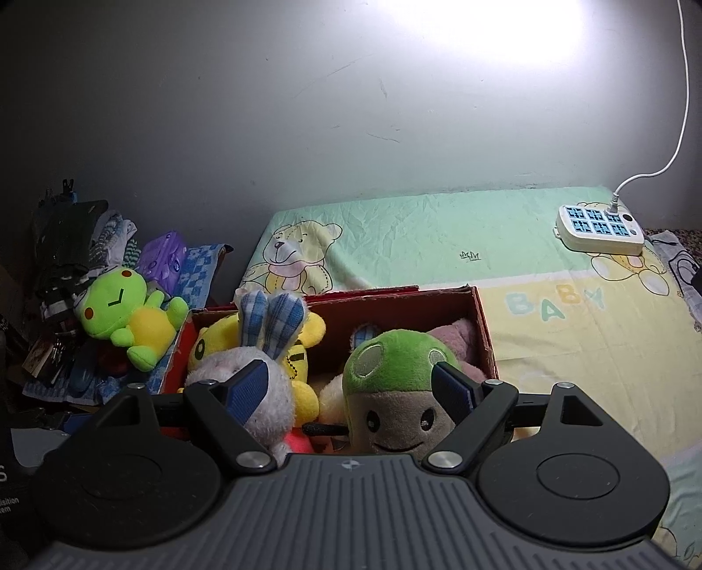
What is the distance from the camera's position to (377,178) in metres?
0.623

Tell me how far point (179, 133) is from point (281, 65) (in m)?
0.263

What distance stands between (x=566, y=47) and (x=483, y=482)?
670mm

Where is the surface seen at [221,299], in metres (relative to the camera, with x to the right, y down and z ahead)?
(-0.342, 0.037, 0.802)

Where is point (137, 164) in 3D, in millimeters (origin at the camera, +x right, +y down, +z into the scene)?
(-504, -283, 605)

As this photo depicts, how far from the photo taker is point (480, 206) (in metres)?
0.570

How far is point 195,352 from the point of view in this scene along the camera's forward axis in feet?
0.876

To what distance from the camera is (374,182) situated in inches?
24.77

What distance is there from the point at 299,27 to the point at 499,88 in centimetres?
36.1

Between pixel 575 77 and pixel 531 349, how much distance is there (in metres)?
0.509

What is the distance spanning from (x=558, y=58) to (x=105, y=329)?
0.884 m

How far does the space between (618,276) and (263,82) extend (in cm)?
68.6

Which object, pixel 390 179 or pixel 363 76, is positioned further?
pixel 390 179

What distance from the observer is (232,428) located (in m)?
0.068

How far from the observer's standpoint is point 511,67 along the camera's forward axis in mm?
429

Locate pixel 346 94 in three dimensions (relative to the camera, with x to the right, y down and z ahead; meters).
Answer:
(-0.012, -0.335, 0.505)

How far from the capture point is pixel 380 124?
0.542 metres

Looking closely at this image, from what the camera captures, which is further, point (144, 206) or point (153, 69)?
point (144, 206)

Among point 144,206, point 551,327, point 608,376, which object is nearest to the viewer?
point 608,376

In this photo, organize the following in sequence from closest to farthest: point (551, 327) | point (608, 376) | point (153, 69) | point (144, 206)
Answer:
point (608, 376), point (551, 327), point (153, 69), point (144, 206)

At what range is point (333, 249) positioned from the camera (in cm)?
54.0

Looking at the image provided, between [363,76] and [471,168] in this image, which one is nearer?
[363,76]

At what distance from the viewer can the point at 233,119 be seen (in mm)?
542
